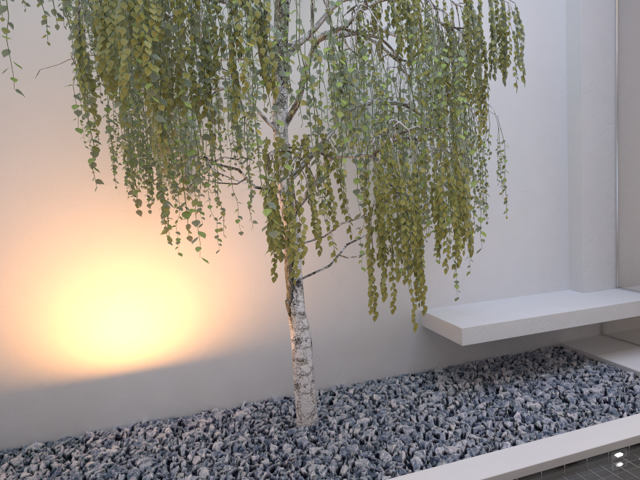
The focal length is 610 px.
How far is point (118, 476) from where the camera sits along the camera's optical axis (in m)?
3.03

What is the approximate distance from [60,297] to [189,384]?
2.53 feet

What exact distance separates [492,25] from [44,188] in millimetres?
2333

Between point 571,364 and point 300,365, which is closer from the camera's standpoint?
point 300,365

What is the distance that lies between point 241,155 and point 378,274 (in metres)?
1.46

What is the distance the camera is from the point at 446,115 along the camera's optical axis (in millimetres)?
2807

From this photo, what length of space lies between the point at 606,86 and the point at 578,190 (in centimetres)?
74

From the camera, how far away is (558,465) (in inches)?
93.1

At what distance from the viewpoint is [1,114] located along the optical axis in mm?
3561

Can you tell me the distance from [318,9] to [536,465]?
2.82 m

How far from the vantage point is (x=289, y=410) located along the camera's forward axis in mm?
3592

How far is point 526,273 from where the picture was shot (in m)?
4.13

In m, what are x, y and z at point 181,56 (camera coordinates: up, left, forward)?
(0.55, 0.40, 2.12)

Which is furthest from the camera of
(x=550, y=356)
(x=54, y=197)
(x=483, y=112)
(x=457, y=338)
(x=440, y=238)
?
(x=550, y=356)

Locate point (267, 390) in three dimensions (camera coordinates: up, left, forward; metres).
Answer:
(-0.90, 0.29, 3.84)

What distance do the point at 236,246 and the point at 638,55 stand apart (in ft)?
9.14

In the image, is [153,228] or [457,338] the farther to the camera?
[153,228]

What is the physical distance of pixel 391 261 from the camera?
95.4 inches

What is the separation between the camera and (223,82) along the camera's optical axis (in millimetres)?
2288

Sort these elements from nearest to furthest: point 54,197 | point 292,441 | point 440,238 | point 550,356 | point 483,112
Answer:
point 440,238 < point 483,112 < point 292,441 < point 54,197 < point 550,356

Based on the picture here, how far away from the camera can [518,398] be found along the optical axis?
3.19 m

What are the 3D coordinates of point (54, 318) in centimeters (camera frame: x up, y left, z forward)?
(-41, 128, 364)
